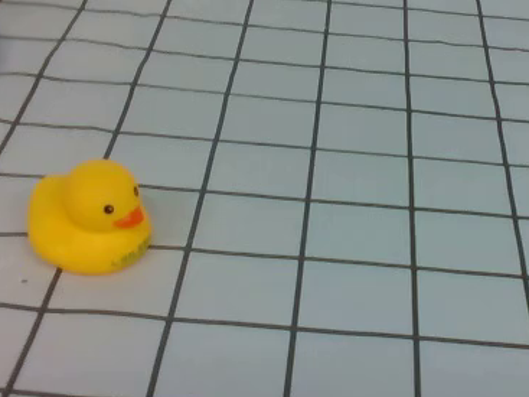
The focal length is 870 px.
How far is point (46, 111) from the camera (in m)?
0.355
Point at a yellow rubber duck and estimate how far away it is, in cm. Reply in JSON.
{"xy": [87, 217], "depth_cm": 28.2}
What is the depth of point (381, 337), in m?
0.287
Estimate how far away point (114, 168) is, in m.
0.285
